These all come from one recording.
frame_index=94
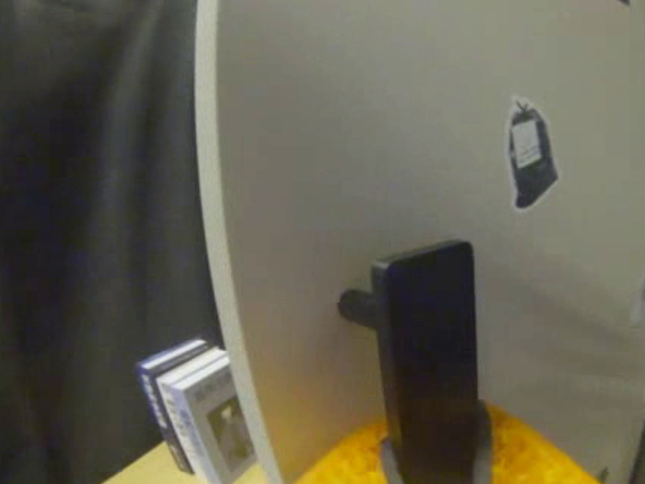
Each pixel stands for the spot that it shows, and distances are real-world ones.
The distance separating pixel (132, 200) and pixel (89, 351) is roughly 35.6 cm.
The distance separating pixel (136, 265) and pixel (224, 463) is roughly 47.6 cm.
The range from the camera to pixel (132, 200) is 97.7 cm.
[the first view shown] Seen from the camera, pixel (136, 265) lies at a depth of 98.2 cm.
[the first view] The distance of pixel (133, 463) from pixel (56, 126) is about 73.3 cm.
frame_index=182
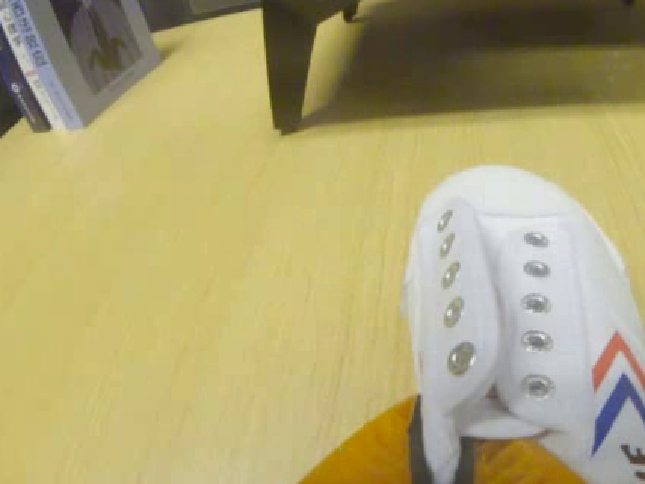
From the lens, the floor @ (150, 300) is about 25.0 cm away.
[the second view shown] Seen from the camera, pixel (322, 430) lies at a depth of 16.8 cm.
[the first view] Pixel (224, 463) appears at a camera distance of 75.0 cm.
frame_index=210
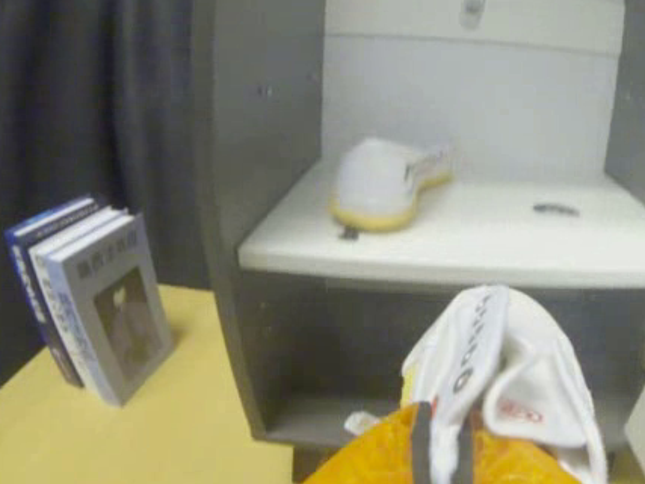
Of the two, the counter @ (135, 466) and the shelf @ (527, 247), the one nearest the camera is the shelf.
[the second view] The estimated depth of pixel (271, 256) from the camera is 24.6 cm.
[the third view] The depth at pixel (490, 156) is 54.5 cm.
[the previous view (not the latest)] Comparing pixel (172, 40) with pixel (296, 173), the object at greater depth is pixel (172, 40).
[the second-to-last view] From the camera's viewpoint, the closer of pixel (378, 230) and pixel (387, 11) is pixel (378, 230).
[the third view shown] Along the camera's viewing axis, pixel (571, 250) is 31.4 cm out.
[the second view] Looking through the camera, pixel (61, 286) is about 28.6 cm away.
